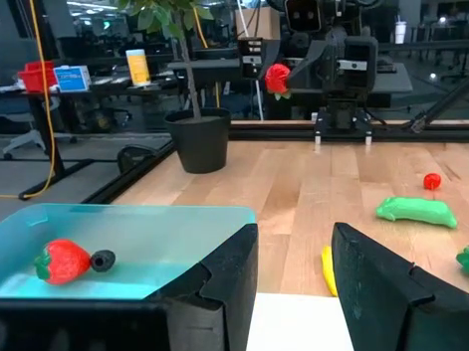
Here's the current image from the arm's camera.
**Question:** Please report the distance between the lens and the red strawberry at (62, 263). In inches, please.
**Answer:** Maybe 12.3in.

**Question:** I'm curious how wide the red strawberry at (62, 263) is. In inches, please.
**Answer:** Just about 1.7in.

